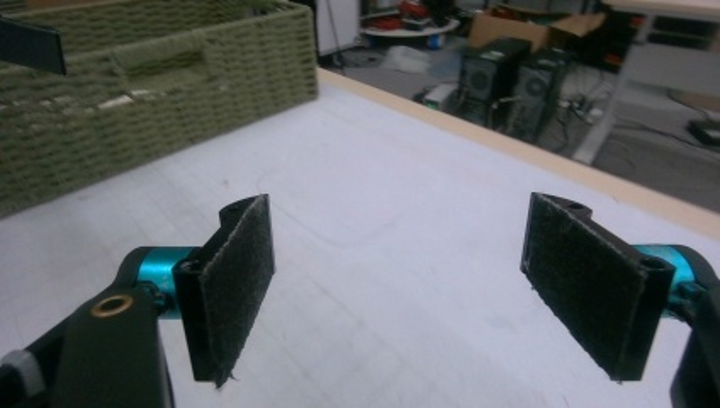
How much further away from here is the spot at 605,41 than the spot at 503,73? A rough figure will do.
0.7 m.
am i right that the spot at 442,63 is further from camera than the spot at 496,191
Yes.
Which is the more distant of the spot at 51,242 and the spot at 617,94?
The spot at 617,94.
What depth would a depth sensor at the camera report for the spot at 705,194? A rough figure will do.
1.4 m.
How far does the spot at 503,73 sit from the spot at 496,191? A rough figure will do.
1.4 m.
